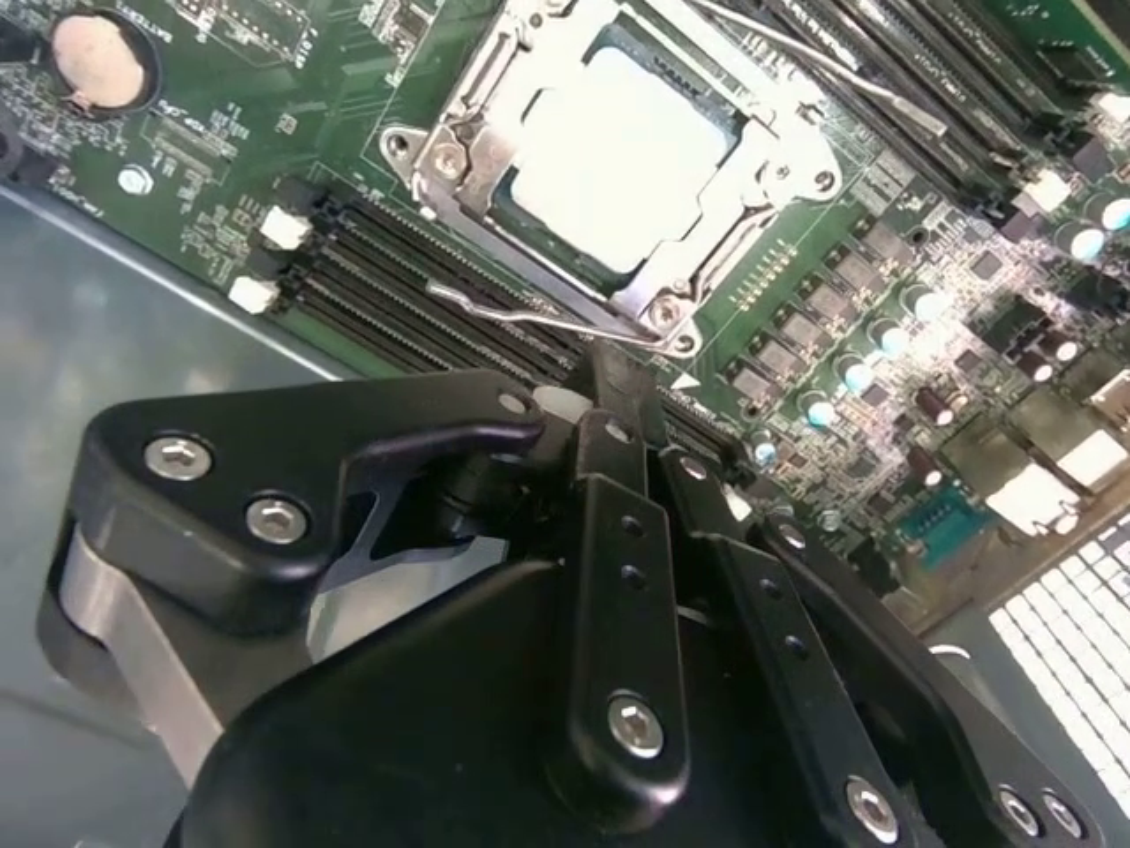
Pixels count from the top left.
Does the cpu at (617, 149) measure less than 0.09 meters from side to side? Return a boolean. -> true
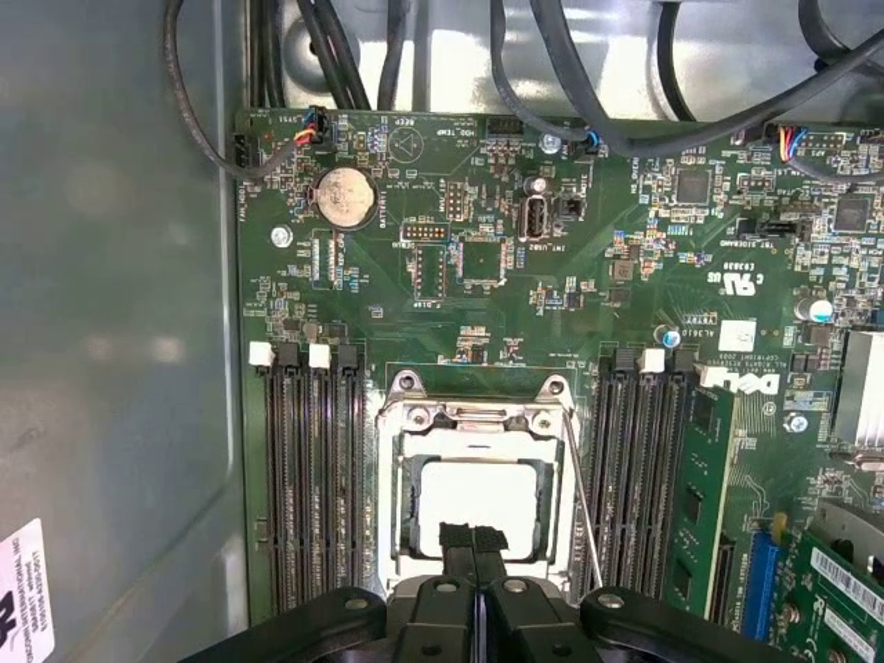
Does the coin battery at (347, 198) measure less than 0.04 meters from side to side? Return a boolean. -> true
